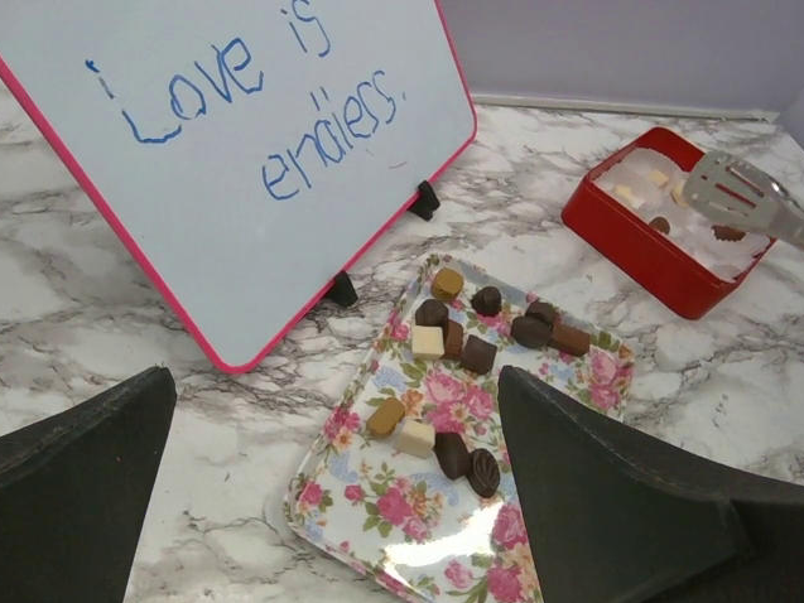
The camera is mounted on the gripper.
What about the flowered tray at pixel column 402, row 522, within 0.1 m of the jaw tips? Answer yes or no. No.
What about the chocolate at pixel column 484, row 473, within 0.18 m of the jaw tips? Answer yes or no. No.
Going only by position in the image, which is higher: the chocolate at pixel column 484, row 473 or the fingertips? The fingertips.
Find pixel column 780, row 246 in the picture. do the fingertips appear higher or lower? Lower.
